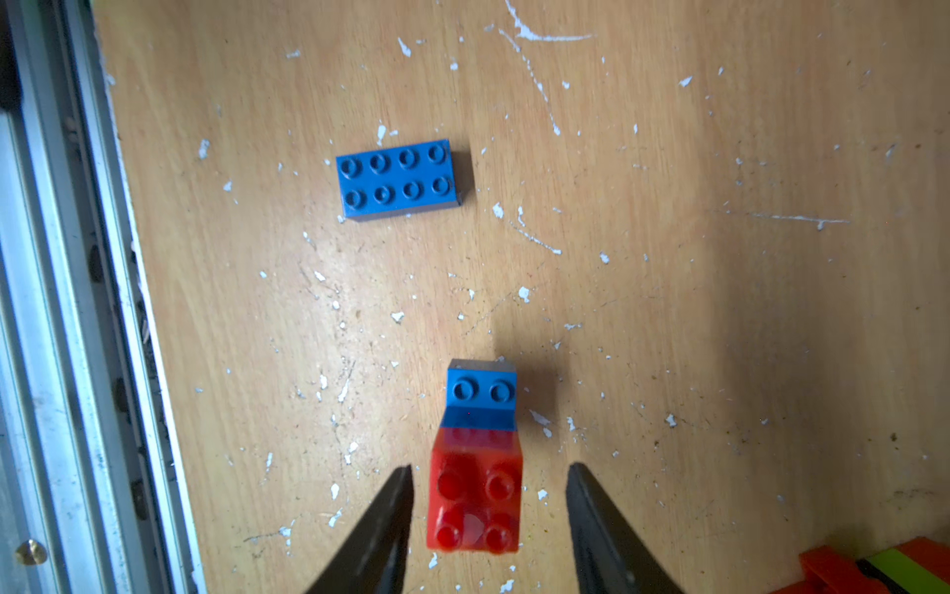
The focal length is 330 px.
Is it the red lego brick located at (476, 456) or the blue brick located at (394, 182) that's farther from the camera?
The blue brick.
Length of the blue brick located at (394, 182) (longest side)?
6.2 cm.
